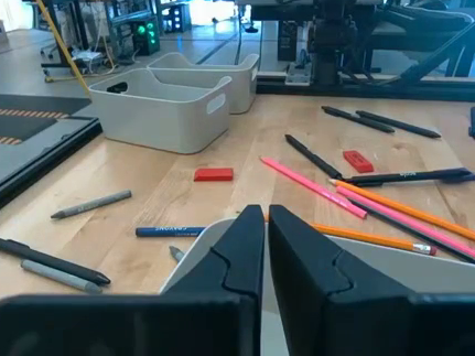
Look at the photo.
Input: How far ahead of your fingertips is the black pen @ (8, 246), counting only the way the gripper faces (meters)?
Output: Roughly 0.189 meters ahead of the tips.
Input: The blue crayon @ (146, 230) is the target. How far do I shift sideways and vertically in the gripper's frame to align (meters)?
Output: You'd move 0.097 meters to the left and 0.130 meters down.
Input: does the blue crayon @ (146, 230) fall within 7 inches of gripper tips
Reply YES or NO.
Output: NO
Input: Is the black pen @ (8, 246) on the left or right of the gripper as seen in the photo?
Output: The answer is left.
